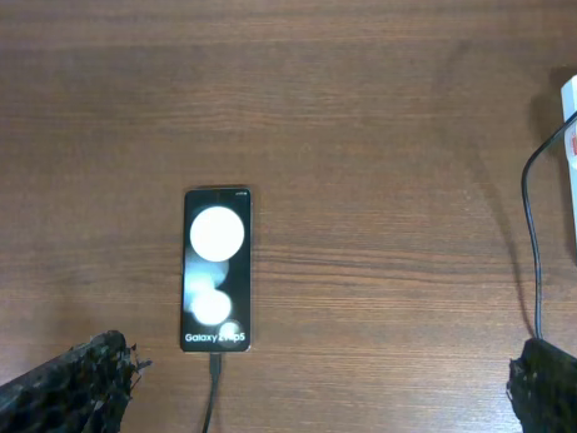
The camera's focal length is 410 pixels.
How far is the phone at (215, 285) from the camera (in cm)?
41.5
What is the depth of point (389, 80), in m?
0.458
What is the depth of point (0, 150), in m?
0.457
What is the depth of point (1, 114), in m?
0.467
